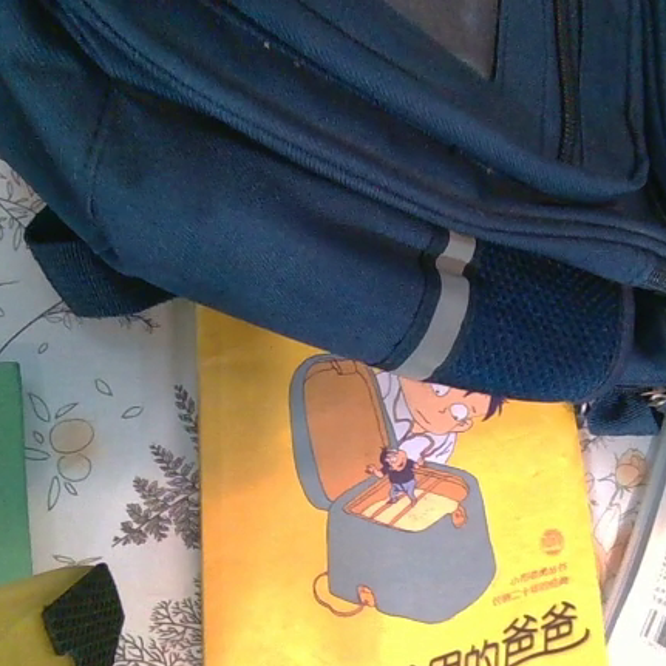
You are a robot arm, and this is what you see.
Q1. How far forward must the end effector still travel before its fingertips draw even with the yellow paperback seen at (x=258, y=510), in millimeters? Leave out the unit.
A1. 87

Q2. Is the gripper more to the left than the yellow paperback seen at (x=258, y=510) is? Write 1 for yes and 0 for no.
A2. 0

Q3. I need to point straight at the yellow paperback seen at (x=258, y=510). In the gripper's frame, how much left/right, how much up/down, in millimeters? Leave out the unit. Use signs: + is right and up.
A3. (-43, -54)

